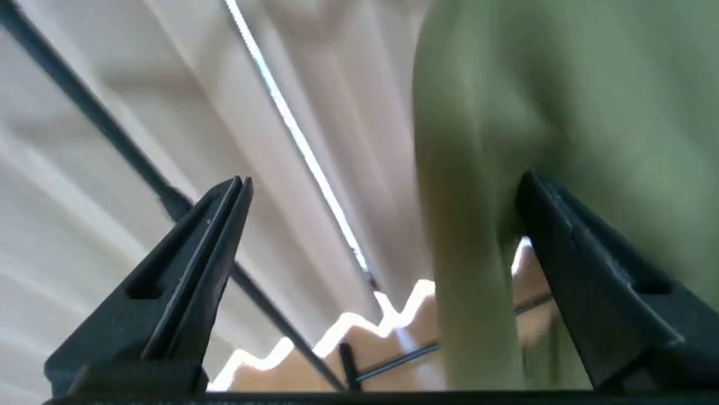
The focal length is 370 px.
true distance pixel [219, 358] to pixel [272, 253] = 20.0 inches
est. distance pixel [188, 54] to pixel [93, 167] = 10.0 inches
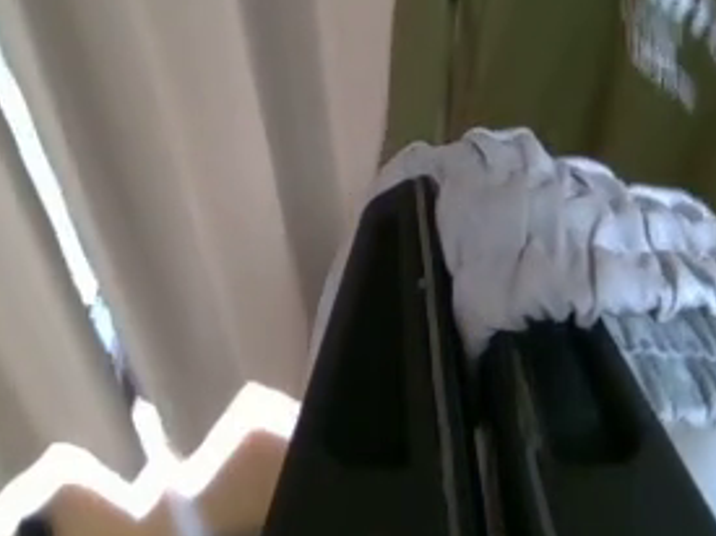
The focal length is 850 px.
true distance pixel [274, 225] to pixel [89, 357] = 10.3 inches
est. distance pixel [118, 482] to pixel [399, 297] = 44.0 inches
